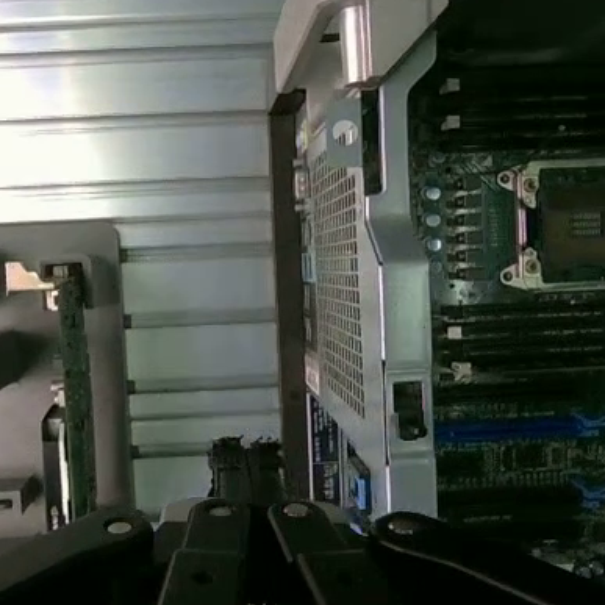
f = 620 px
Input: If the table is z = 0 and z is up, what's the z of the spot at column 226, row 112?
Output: 0.0cm.
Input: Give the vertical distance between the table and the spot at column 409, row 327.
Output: 15.7cm.
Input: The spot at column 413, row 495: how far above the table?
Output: 15.6cm.
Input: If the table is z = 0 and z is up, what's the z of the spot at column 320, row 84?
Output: 5.5cm.
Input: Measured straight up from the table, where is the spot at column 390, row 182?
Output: 14.2cm.
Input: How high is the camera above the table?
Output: 36.2cm.
